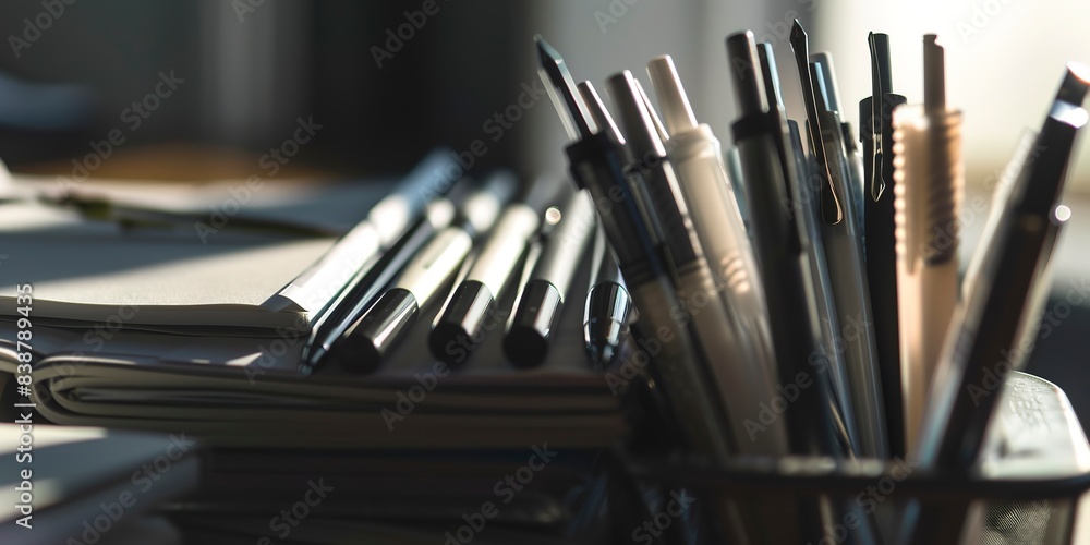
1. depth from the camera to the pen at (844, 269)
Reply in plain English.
Its depth is about 34.1 cm.
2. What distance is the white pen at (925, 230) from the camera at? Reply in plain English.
Looks like 30.9 cm.
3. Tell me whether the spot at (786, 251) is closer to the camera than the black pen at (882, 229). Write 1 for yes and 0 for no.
1
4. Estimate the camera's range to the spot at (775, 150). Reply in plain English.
Maybe 29.1 cm.
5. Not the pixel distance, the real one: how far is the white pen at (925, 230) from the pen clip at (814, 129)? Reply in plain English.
5.7 cm
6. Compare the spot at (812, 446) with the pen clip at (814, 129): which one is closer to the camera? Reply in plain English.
Should be the spot at (812, 446).
